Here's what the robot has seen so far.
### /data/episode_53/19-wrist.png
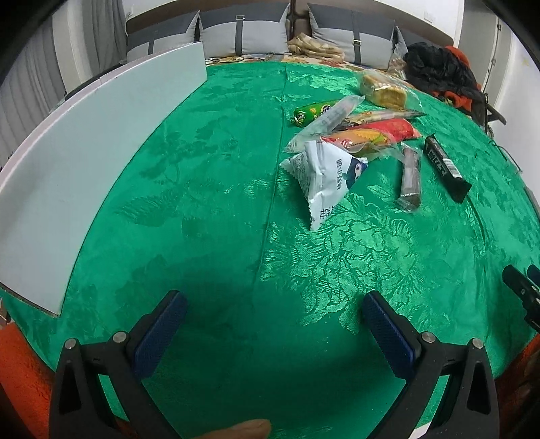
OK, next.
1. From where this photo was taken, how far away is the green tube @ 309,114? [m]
0.201 metres
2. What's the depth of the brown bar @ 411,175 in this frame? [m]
0.146 metres
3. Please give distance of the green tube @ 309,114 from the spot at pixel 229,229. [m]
0.160 metres
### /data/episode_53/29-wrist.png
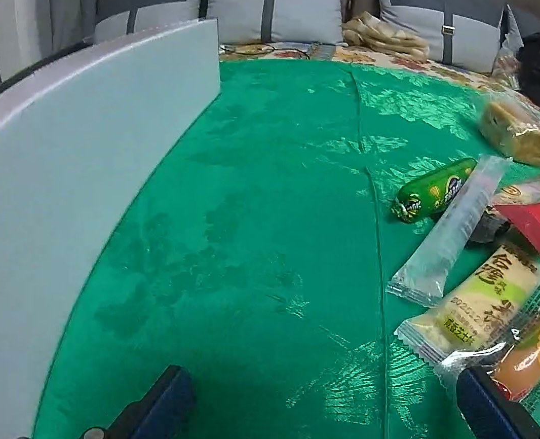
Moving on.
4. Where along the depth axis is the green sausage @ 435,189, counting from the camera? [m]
0.169 metres
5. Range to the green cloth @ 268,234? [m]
0.169 metres
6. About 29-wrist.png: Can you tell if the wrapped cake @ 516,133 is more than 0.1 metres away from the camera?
yes
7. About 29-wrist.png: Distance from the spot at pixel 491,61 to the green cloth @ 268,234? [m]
1.354 metres
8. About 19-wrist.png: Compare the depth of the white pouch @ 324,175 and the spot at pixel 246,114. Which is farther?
the spot at pixel 246,114
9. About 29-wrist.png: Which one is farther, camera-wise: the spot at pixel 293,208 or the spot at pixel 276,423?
the spot at pixel 293,208
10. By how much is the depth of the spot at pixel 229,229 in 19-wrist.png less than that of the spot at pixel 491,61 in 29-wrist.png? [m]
0.803 metres
